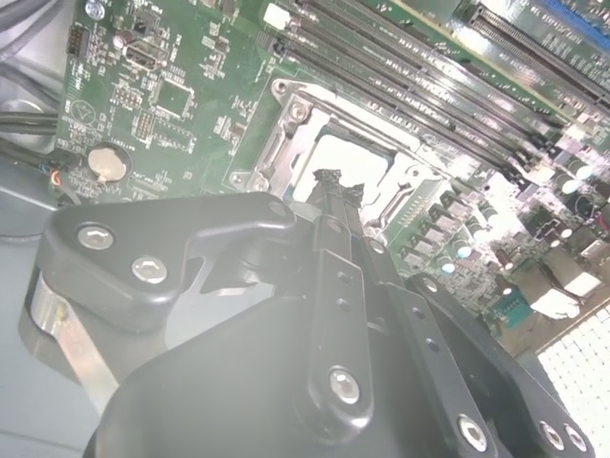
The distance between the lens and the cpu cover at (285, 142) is nineteen centimetres.
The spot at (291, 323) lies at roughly eight centimetres from the camera.
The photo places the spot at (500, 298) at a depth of twenty-six centimetres.
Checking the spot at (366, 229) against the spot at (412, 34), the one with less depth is the spot at (412, 34).
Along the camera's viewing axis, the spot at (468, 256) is twenty-four centimetres out.
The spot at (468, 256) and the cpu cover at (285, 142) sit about fourteen centimetres from each other.
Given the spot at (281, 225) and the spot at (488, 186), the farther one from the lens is the spot at (488, 186).
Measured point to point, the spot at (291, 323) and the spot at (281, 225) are four centimetres apart.
